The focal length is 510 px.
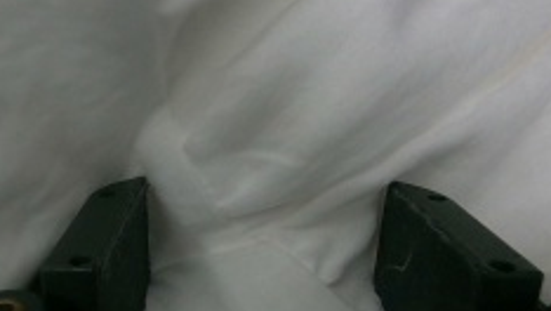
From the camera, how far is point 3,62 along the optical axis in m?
0.117

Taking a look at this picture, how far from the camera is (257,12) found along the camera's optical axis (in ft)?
0.480

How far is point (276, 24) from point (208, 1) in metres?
0.022

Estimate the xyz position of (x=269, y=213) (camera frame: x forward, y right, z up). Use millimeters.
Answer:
(128, -2, -14)

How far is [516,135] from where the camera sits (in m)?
0.143

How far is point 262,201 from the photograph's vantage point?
127 millimetres

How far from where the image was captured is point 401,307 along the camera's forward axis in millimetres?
98

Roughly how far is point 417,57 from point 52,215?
10.0 centimetres

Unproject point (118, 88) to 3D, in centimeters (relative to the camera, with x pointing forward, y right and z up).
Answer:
(13.7, -4.3, 1.8)

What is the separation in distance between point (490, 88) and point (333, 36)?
0.045 metres

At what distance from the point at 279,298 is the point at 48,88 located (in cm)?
7.6

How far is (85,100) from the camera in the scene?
5.15 inches

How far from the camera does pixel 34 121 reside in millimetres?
121

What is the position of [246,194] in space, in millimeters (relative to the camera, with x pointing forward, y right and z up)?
(127, -8, -10)

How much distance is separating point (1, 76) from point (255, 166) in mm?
65

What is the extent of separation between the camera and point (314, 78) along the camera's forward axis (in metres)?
0.133

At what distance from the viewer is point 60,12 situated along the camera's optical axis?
127 mm

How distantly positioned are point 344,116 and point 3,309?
0.292 ft
